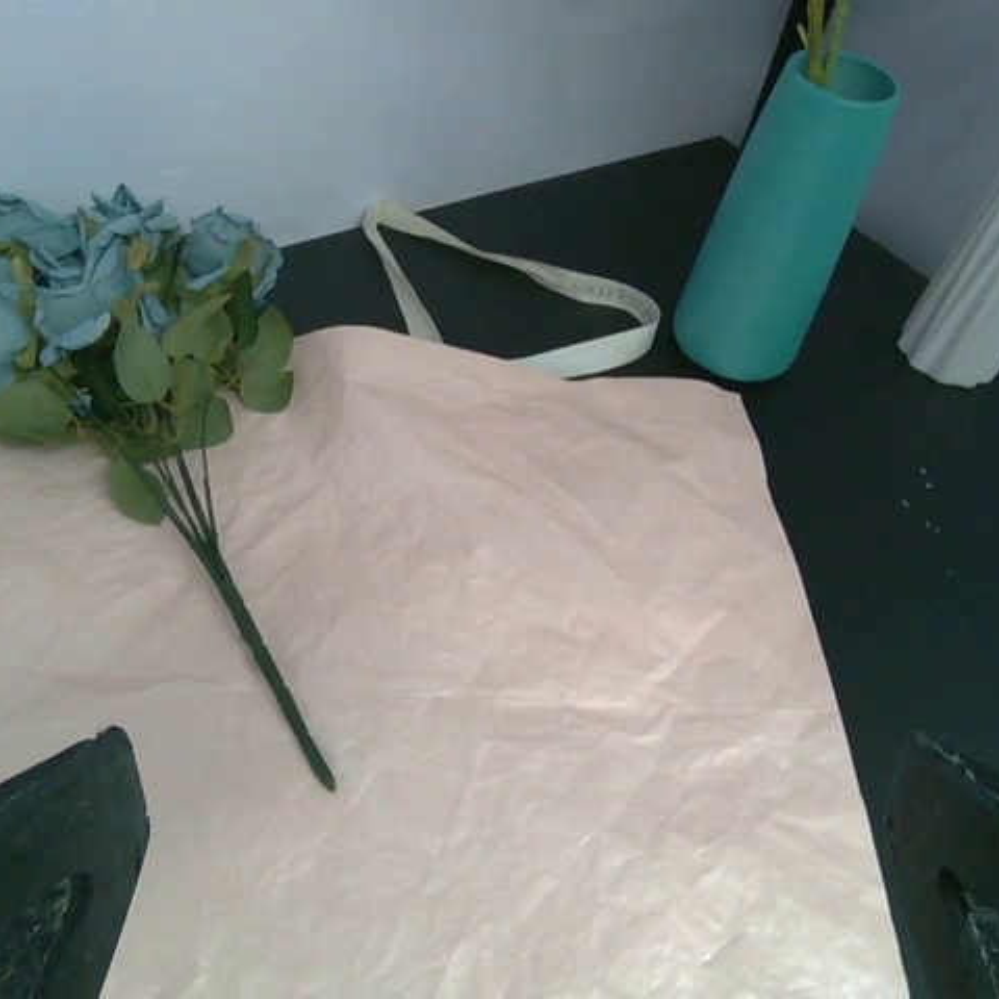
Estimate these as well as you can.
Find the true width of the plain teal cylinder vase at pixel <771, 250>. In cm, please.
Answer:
Around 8.6 cm across.
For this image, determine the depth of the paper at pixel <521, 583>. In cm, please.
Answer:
The camera is 47.2 cm from the paper at pixel <521, 583>.
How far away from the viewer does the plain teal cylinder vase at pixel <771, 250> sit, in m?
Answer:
Somewhere near 0.539 m.
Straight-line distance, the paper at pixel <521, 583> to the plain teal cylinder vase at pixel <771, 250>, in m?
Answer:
Best guess: 0.280 m.
